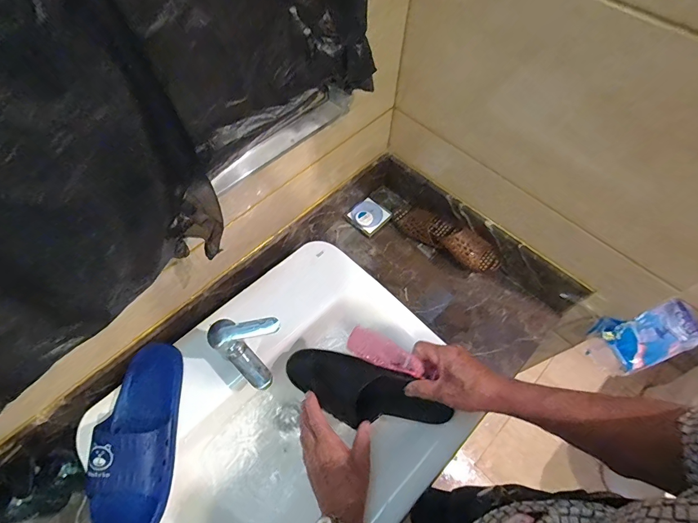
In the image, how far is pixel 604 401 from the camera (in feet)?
1.44

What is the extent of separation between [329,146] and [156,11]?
0.42 metres

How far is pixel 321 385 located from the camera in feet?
1.97

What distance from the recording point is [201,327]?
0.65 metres

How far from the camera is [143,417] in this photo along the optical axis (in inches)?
20.78

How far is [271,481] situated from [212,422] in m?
0.14

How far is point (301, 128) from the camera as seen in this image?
0.58 meters

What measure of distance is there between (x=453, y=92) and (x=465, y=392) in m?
0.51

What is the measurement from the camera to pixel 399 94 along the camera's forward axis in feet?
2.42

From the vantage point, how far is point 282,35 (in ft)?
1.37

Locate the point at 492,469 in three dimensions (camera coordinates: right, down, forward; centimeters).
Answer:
(48.3, 70.4, 126.3)

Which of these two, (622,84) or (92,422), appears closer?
(622,84)

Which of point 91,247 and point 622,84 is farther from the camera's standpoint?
point 622,84

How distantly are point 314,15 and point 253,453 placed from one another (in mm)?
666

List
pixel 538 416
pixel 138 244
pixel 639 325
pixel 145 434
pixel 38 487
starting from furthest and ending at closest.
pixel 639 325
pixel 38 487
pixel 145 434
pixel 538 416
pixel 138 244

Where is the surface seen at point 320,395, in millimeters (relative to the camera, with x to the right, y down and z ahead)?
(-46, 219, 599)

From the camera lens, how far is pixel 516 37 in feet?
1.75

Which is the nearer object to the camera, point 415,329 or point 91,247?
point 91,247

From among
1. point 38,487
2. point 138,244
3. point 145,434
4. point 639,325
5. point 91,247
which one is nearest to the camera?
point 91,247

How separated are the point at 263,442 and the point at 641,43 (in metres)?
0.78

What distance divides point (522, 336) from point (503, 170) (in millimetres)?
347

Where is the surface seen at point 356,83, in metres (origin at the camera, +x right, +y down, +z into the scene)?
(0.011, -0.257, 0.531)

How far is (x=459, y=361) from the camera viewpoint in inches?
20.10
